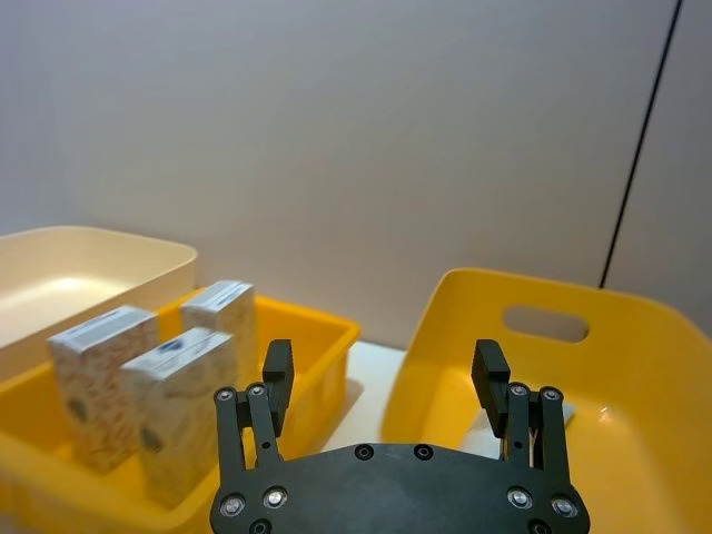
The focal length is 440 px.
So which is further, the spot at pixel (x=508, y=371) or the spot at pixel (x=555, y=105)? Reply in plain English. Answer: Of the spot at pixel (x=508, y=371) and the spot at pixel (x=555, y=105), the one farther from the camera is the spot at pixel (x=555, y=105).
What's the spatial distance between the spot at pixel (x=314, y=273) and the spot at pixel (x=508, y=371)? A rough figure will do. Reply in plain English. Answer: The actual distance between the spot at pixel (x=314, y=273) and the spot at pixel (x=508, y=371) is close to 0.38 m.
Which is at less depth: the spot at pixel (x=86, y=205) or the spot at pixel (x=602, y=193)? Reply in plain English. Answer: Of the spot at pixel (x=86, y=205) and the spot at pixel (x=602, y=193), nearest the camera position is the spot at pixel (x=602, y=193).
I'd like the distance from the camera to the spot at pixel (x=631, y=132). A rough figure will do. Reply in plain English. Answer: From the viewpoint of this photo, the spot at pixel (x=631, y=132) is 0.37 m away.
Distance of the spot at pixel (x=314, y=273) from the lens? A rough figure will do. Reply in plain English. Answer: From the viewpoint of this photo, the spot at pixel (x=314, y=273) is 0.51 m away.
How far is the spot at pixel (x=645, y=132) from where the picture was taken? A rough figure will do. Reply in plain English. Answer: The scene depth at the spot at pixel (x=645, y=132) is 0.37 m.
